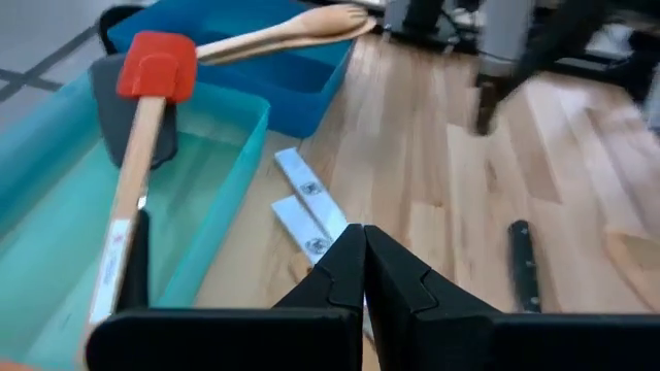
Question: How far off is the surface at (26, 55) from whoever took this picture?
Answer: It's 178.2 cm away.

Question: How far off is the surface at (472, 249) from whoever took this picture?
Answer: It's 33.1 cm away.

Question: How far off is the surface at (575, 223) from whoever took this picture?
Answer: It's 37.4 cm away.

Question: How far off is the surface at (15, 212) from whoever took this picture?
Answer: It's 28.8 cm away.

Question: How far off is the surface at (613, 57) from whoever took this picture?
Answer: It's 60.3 cm away.

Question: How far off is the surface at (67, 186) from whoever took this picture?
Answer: It's 31.8 cm away.

